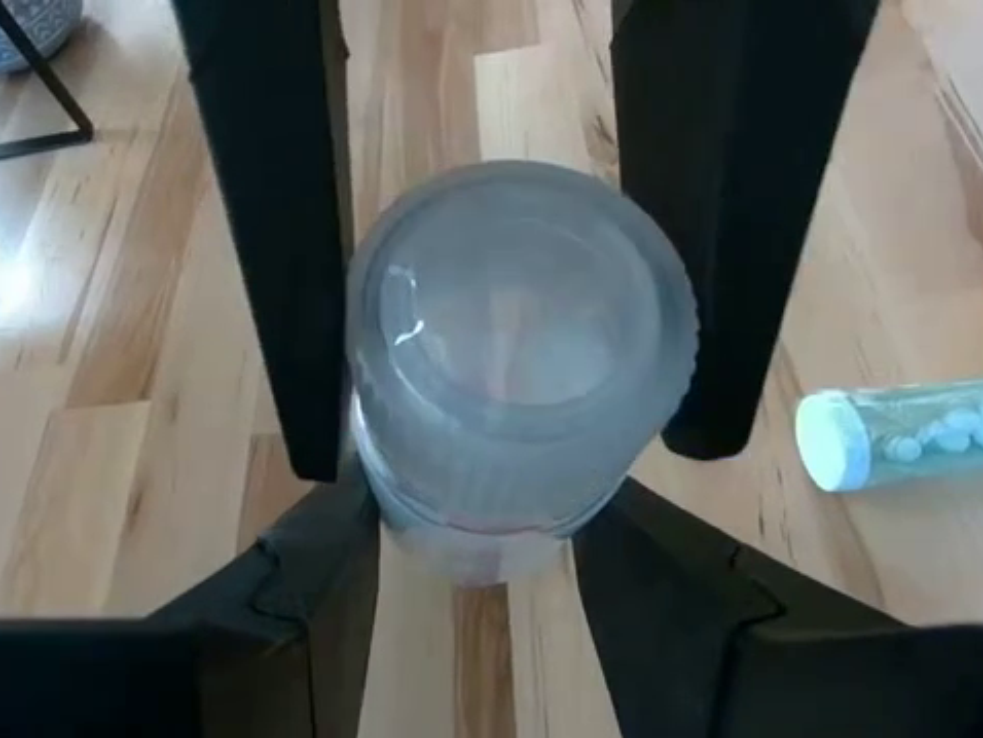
Input: The white cap less wide than 45 millimetres?
Output: yes
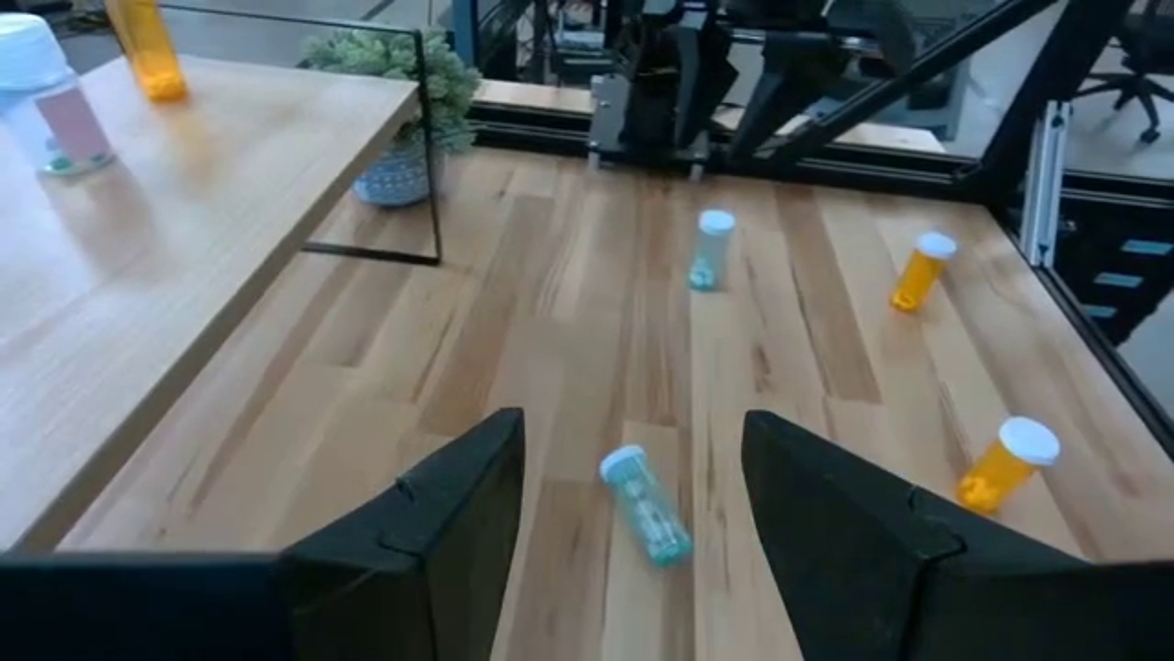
Input: The pale blue bottle at x=650, y=513 less wide than 40 millimetres?
Output: yes
